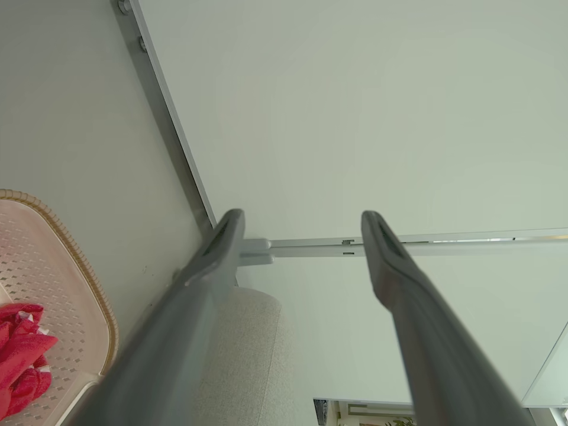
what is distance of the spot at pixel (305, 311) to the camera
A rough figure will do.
The spot at pixel (305, 311) sits about 110 centimetres away.

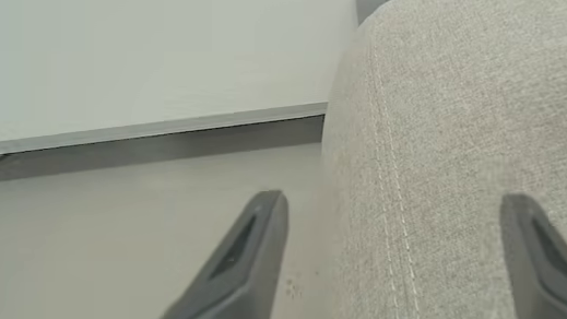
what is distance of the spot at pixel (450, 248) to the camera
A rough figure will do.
The spot at pixel (450, 248) sits about 18 centimetres away.

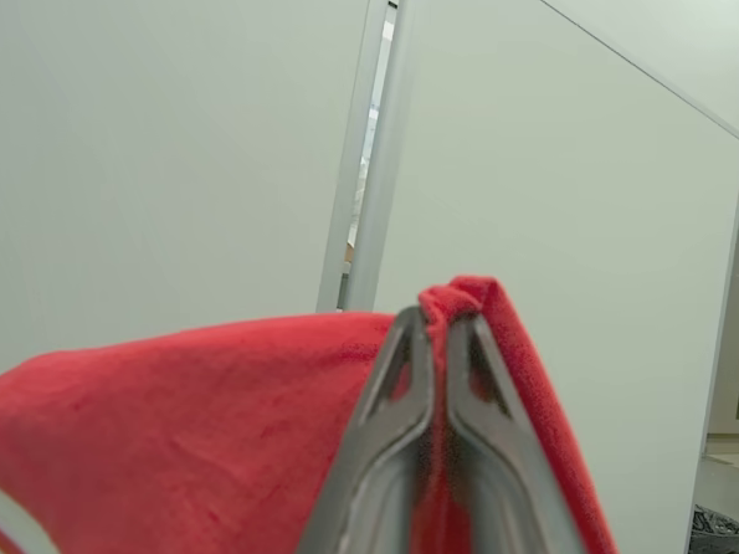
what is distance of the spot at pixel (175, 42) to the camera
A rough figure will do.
The spot at pixel (175, 42) sits about 66 centimetres away.

